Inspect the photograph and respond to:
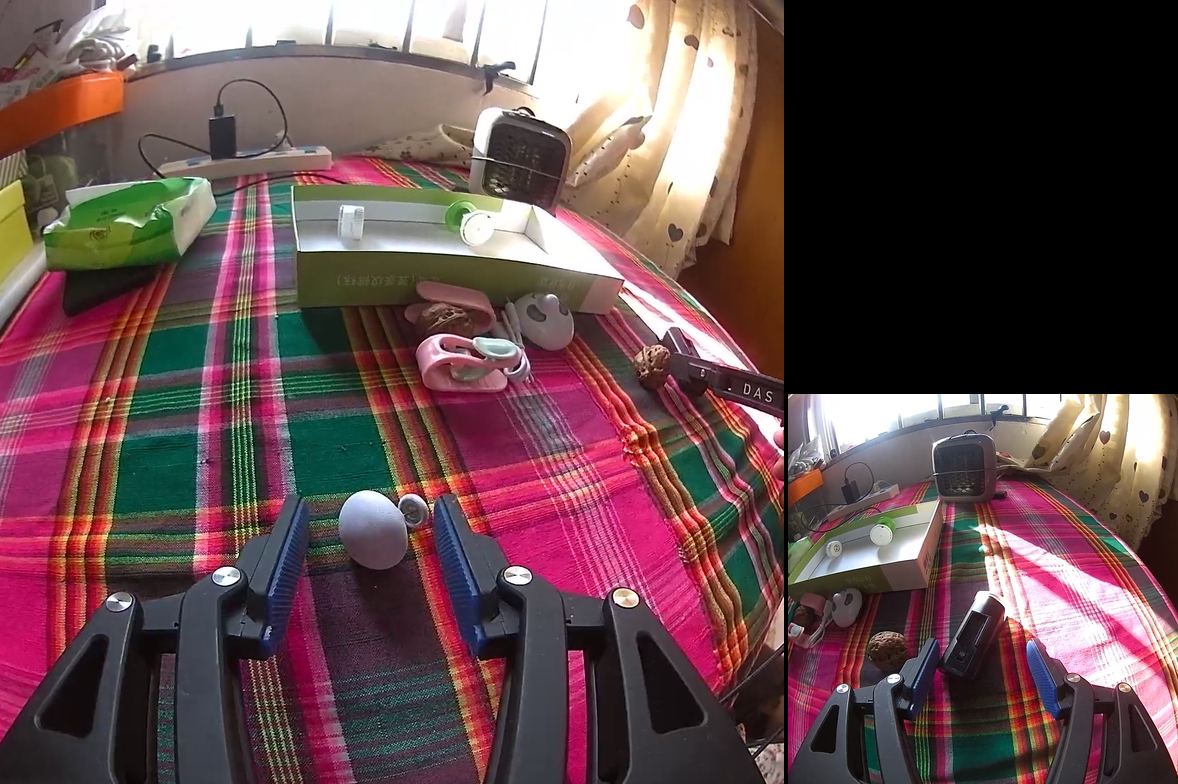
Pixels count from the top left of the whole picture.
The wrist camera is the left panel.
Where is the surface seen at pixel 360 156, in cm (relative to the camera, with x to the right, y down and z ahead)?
(-4.8, -41.0, 55.1)

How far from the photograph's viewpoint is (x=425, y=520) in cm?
12.2

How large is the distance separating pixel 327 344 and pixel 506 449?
0.102 metres

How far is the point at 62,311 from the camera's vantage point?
185 millimetres

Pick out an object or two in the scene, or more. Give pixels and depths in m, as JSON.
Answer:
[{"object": "tabletop", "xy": [225, 423], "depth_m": 0.145}]

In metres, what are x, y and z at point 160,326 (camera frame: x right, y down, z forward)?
(-0.133, -0.039, 0.183)

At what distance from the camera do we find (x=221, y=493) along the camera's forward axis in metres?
0.124

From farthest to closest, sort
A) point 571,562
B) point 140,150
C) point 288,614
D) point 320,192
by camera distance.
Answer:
point 140,150
point 320,192
point 571,562
point 288,614

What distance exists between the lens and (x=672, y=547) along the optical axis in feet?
0.420

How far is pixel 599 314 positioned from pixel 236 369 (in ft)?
0.864

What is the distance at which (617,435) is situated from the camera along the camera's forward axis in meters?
0.172

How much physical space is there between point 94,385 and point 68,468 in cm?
5.0

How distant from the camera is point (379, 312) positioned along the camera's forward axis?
0.697ft

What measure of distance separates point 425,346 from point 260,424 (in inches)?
3.18

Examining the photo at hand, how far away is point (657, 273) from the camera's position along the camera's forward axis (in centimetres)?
40.2

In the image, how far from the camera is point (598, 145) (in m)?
0.514

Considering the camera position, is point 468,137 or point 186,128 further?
point 468,137
